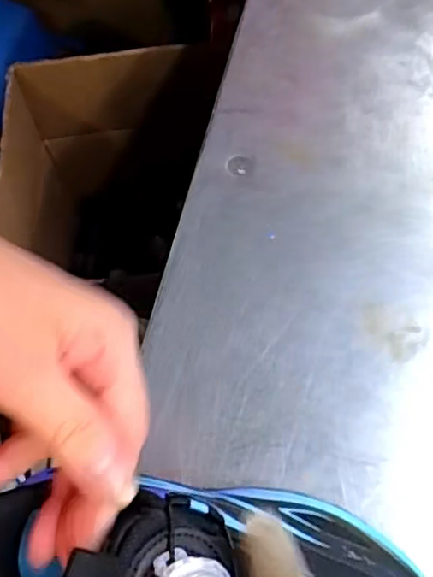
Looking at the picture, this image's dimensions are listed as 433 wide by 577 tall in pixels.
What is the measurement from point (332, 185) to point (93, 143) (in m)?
0.584

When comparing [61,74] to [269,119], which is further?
[61,74]

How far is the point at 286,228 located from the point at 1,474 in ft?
0.747

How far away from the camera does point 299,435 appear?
1.134 ft

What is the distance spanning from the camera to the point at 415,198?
1.294ft

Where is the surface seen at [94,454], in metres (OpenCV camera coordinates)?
(-0.041, 0.056, 0.213)

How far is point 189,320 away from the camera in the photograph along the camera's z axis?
37.7cm

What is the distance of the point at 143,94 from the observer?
0.816 m

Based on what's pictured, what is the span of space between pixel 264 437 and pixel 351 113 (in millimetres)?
235

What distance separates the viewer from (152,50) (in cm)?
74.8

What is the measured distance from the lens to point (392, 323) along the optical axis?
36.2 cm

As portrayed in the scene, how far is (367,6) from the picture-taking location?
18.60 inches

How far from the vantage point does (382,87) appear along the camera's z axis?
1.415 ft

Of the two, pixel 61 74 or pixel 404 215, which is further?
pixel 61 74

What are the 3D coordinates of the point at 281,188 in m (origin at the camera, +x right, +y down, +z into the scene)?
(0.045, -0.069, 0.406)

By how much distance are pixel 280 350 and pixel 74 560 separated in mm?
178

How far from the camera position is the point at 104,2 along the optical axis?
1177mm

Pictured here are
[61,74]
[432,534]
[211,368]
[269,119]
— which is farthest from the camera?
[61,74]

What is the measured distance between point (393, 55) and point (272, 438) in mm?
300

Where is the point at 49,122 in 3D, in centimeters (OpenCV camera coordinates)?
(-24.6, -24.4, 85.5)

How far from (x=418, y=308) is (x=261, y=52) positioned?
0.237 meters

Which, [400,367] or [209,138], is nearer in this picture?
[400,367]

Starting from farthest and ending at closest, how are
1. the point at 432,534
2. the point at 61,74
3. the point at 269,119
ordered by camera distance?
the point at 61,74 > the point at 269,119 > the point at 432,534
